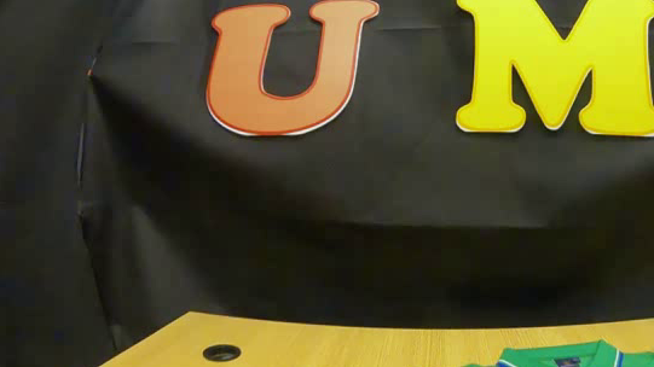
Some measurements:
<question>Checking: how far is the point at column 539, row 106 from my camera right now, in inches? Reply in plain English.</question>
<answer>The point at column 539, row 106 is at a depth of 20.3in.</answer>
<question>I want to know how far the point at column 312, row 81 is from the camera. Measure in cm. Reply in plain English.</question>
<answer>The point at column 312, row 81 has a depth from the camera of 64.0cm.</answer>
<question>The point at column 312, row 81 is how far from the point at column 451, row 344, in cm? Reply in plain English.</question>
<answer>The distance separating the point at column 451, row 344 and the point at column 312, row 81 is roughly 52.1cm.</answer>
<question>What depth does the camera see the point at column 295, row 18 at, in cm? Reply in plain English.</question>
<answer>Looking through the camera, the point at column 295, row 18 is about 65.7cm away.</answer>
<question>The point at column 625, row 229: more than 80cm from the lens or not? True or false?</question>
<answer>false</answer>
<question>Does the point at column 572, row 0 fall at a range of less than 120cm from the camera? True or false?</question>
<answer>true</answer>
